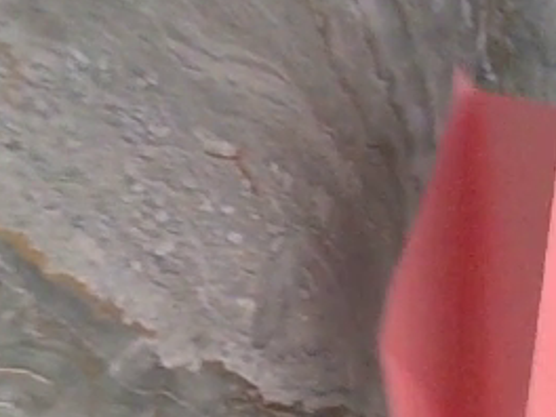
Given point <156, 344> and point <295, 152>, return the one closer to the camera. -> point <156, 344>
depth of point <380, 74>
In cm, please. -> approximately 25.4 cm
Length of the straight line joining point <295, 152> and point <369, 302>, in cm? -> approximately 5.6 cm
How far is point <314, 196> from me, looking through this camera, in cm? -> approximately 23.4 cm
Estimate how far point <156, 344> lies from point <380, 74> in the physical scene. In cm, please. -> approximately 11.1 cm
